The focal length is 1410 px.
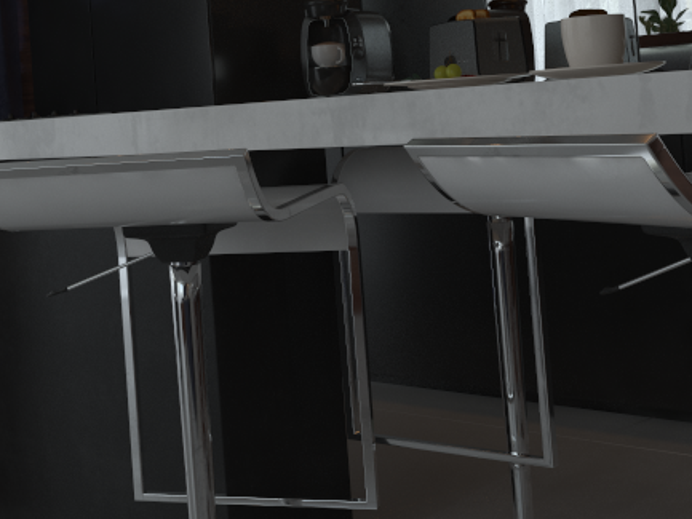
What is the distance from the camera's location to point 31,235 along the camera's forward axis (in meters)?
2.51

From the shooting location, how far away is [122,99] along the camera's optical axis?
442 cm

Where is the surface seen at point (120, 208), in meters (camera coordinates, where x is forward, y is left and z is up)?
(1.66, 0.27, 0.06)

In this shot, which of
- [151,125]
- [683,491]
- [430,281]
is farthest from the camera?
[430,281]

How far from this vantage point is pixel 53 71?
15.3ft

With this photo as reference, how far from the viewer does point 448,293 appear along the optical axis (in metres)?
3.62

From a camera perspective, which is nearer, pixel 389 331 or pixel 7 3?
pixel 389 331

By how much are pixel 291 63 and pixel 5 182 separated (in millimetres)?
2754

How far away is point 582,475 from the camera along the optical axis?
288cm

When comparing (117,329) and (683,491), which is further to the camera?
(683,491)

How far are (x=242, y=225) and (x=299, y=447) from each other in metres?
0.46

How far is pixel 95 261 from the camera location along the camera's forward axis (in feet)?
7.83

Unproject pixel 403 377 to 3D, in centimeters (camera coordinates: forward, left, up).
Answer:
(382, -15, -30)

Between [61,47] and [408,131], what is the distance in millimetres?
3209

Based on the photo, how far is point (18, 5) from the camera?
4.77 metres

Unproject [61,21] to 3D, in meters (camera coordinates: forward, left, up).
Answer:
(4.59, 0.94, 0.78)

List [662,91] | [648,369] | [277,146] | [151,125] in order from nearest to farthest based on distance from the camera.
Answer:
[662,91], [277,146], [151,125], [648,369]

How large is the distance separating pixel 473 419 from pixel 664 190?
222 cm

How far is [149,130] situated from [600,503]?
47.6 inches

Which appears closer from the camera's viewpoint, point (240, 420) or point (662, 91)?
point (662, 91)

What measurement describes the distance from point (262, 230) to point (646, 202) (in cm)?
87

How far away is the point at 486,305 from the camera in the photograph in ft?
11.6

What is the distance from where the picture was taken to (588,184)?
1293mm
